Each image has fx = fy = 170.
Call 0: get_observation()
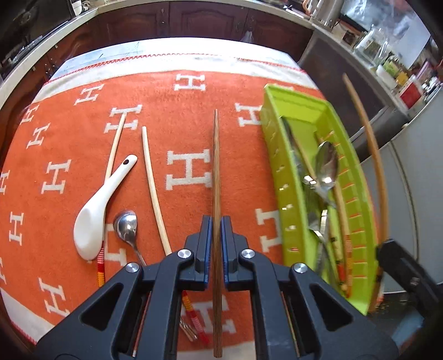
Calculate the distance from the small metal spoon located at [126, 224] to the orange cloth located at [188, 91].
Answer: 19.1cm
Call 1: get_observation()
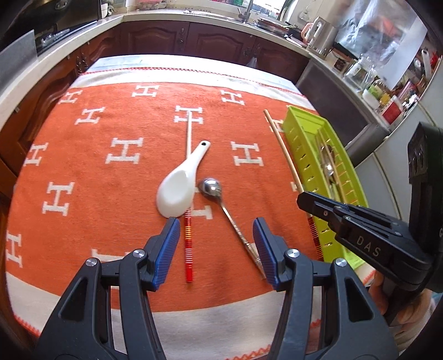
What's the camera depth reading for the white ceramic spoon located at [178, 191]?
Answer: 17.5cm
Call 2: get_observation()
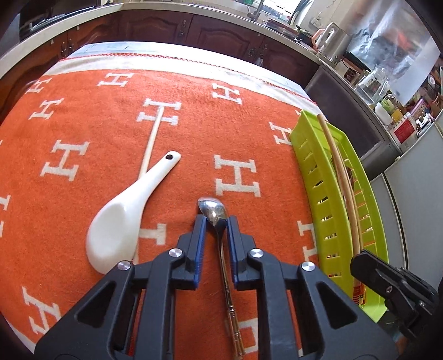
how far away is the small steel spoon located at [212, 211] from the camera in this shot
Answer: 12.8cm
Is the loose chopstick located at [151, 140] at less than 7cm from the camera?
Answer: No
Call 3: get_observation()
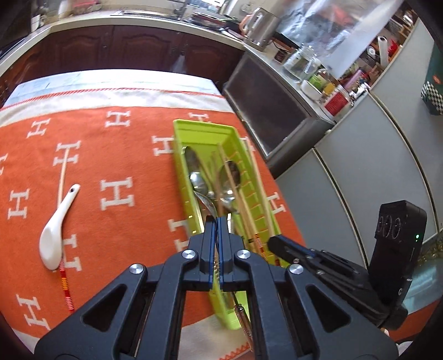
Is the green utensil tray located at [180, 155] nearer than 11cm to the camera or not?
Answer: No
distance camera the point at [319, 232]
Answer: 56.7cm
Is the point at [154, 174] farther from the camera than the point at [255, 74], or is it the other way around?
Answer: The point at [255, 74]
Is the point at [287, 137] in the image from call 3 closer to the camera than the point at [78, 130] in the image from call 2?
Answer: No
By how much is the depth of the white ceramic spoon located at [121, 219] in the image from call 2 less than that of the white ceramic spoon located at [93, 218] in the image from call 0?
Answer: 2.4cm
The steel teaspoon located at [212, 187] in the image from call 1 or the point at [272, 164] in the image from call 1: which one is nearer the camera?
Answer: The steel teaspoon located at [212, 187] in the image from call 1
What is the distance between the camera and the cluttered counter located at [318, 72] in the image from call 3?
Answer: 66.6cm
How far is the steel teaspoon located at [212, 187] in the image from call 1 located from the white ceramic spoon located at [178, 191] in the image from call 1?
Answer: 4.1cm
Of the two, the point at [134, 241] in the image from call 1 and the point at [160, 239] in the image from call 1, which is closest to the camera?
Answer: The point at [160, 239] in the image from call 1
